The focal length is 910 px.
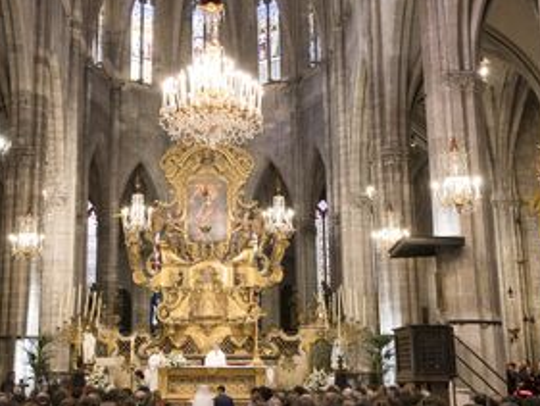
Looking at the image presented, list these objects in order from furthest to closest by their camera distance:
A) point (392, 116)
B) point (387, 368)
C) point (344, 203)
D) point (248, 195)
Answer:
point (248, 195) > point (344, 203) > point (392, 116) > point (387, 368)

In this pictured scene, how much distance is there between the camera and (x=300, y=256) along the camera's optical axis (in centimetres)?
3421

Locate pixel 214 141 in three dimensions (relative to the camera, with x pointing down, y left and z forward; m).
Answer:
(-1.29, 1.17, 18.95)

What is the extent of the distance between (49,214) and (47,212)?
3.59 ft

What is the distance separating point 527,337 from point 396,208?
8302 mm

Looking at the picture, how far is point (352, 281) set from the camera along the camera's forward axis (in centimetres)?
2781

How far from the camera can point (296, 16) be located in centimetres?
3580

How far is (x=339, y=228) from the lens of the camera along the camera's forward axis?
95.6 ft

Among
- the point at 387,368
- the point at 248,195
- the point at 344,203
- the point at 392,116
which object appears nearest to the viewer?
the point at 387,368

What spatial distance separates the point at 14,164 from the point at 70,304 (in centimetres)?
607

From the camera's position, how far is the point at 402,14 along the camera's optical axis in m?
22.3

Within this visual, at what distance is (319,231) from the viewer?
34586 millimetres

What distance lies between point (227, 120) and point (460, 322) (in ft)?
19.3

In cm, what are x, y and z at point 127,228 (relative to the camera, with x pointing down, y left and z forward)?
(71, 409, 2593)

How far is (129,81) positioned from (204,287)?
12436 mm

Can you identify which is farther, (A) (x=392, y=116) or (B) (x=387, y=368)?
(A) (x=392, y=116)

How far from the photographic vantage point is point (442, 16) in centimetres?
1770

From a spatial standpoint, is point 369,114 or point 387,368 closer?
point 387,368

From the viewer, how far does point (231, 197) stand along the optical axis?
89.3 ft

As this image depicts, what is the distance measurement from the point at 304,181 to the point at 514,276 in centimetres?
912

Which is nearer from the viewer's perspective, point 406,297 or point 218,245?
point 406,297

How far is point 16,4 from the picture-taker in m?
20.8

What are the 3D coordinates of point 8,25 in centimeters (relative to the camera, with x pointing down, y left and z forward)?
(-423, 626, 2111)
